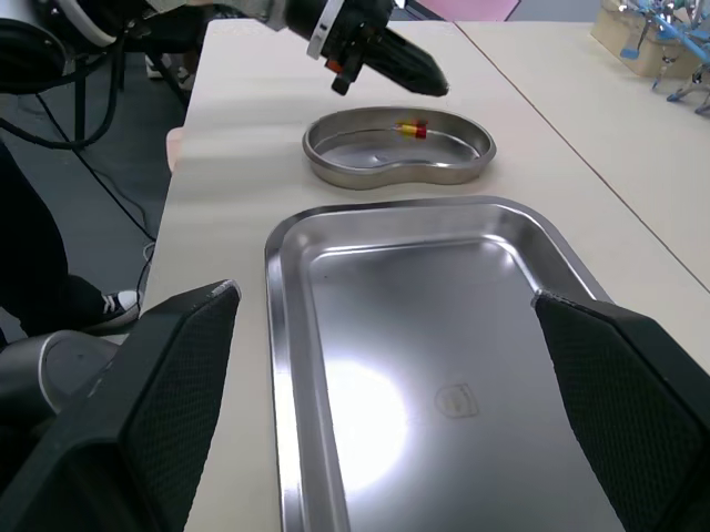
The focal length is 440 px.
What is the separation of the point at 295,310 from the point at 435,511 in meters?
0.133

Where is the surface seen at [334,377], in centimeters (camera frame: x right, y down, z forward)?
(-1.3, 6.1, 24.8)

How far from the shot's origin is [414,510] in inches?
7.98

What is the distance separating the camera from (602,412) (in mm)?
77

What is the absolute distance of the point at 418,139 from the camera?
0.429 m

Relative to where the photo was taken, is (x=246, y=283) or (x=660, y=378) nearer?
(x=660, y=378)

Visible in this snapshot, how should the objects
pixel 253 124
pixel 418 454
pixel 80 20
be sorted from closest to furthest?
pixel 418 454 < pixel 80 20 < pixel 253 124

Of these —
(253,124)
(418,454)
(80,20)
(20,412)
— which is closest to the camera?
(418,454)

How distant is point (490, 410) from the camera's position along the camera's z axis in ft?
0.784

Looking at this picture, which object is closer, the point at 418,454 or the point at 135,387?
the point at 135,387

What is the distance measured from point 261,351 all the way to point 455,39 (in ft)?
1.941

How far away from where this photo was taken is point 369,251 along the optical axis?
0.320m

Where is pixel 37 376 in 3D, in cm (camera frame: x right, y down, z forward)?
(-25.7, 8.5, 34.4)

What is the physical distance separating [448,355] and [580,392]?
0.595ft

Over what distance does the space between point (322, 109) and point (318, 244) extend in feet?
0.715

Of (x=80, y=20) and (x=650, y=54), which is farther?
(x=650, y=54)

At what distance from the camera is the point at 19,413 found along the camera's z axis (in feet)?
1.112

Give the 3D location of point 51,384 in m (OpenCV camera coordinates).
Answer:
(-0.249, 0.092, 0.348)

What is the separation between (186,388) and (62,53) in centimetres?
34.2

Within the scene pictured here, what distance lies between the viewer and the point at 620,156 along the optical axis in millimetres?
430

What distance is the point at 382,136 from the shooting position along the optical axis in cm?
42.7

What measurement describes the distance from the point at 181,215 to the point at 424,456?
0.252 meters

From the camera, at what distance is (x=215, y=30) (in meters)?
0.620
